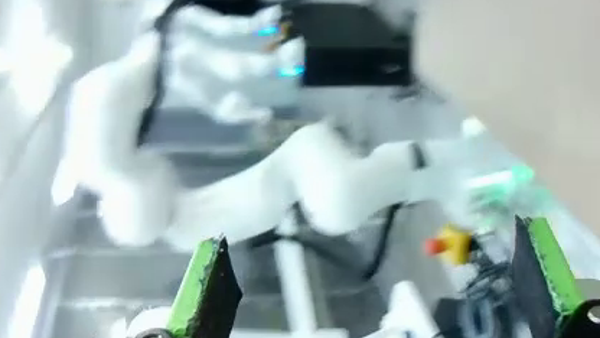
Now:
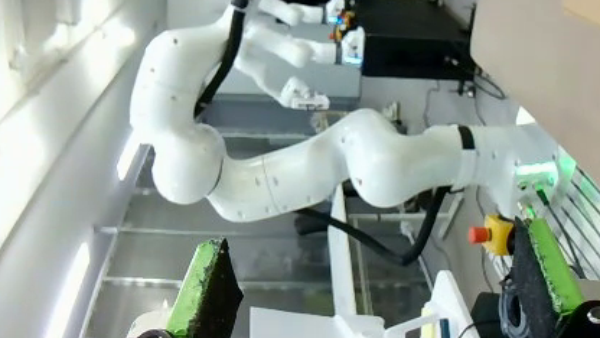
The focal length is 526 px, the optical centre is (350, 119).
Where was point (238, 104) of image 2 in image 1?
[175, 120]
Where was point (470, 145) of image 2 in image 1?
[423, 162]
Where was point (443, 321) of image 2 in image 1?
[406, 332]
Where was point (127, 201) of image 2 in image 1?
[73, 225]
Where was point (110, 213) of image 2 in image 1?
[56, 237]
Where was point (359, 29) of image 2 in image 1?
[298, 40]
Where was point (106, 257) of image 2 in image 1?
[58, 281]
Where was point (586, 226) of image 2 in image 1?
hidden
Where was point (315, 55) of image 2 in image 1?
[254, 68]
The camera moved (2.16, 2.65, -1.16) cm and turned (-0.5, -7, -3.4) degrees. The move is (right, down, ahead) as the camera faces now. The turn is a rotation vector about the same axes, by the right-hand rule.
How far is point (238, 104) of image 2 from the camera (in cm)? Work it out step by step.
In image 1: (175, 120)
Lens distortion: small
Without the rotation = (175, 120) rotated by (0.5, 7, 3.4) degrees = (244, 107)
Disparity in x = 244 - 238 = 6 px, too small to triangulate
Depth by eye ~ 576.5 cm
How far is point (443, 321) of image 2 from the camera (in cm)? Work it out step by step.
In image 1: (406, 332)
Lens distortion: too large to triangulate
Depth by eye ~ 109.7 cm
